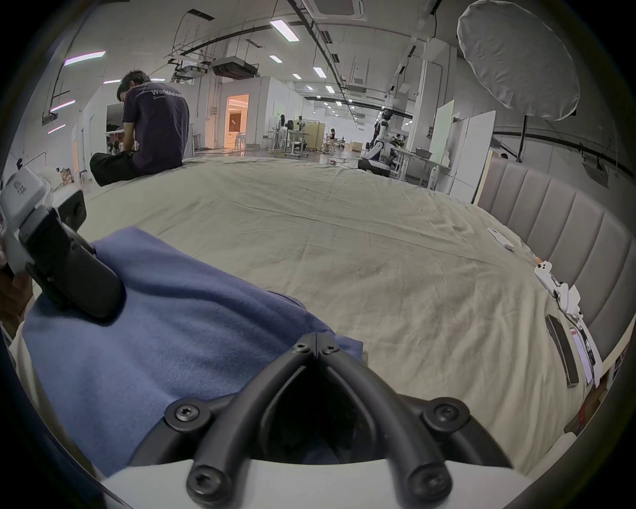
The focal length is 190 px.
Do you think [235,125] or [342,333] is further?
[235,125]

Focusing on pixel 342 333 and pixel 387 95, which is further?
pixel 387 95

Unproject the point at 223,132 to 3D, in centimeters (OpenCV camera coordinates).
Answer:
(-361.6, -467.4, 563.1)

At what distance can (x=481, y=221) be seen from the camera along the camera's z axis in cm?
57.3

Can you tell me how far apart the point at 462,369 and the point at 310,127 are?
735.8 cm

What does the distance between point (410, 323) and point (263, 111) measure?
24.915ft

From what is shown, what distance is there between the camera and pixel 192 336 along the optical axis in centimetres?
9.7

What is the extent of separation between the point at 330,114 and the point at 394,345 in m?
7.609

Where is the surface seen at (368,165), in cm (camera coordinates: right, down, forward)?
(103.8, -183.7, 352.6)

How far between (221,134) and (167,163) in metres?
7.212

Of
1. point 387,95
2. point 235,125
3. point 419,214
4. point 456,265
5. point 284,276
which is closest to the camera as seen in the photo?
point 284,276

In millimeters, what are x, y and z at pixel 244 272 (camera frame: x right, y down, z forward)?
(-75, 18, 182)

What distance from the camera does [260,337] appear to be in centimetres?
10.8

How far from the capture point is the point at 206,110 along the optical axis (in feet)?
15.497

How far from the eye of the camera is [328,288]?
18.3 centimetres

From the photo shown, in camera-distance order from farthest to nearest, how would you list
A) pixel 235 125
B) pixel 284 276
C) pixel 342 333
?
pixel 235 125 > pixel 284 276 > pixel 342 333

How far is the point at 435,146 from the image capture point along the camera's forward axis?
3.142m

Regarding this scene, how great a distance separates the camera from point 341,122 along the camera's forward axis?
5.730 metres

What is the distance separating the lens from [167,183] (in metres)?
0.434

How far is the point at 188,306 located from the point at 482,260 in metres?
0.470

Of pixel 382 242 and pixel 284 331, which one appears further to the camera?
pixel 382 242

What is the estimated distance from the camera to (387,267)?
0.226 metres

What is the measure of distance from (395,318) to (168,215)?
1.232 ft
